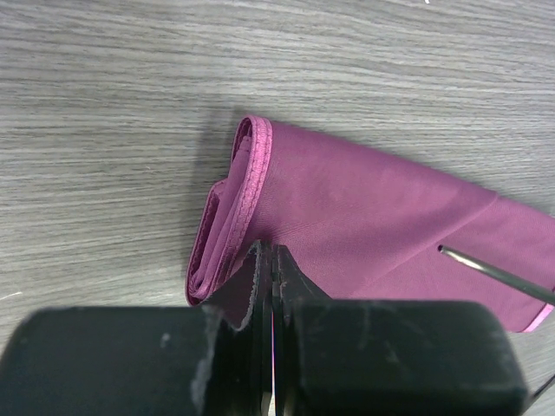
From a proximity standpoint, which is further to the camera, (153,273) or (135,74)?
(153,273)

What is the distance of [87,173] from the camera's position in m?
0.128

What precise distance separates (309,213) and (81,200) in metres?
0.094

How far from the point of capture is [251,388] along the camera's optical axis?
0.063 metres

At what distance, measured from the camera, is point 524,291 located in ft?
0.743

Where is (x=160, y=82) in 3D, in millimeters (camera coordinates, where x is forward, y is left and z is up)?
(127, 44, 48)

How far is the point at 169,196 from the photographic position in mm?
143

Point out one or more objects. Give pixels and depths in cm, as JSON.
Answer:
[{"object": "cloth", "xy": [364, 209], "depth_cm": 16.7}]

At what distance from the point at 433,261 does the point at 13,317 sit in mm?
209

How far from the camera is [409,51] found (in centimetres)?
16.4

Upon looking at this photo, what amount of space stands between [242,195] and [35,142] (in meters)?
0.075

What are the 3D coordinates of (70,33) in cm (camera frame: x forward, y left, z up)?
(11.2, 6.9, 5.9)

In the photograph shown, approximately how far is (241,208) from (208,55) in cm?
6.1

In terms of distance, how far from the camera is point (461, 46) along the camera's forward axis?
17.5cm

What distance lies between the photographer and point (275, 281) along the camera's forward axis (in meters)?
0.102

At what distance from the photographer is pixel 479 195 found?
0.196 metres

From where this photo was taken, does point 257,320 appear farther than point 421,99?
No

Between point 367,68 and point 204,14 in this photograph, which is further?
point 367,68
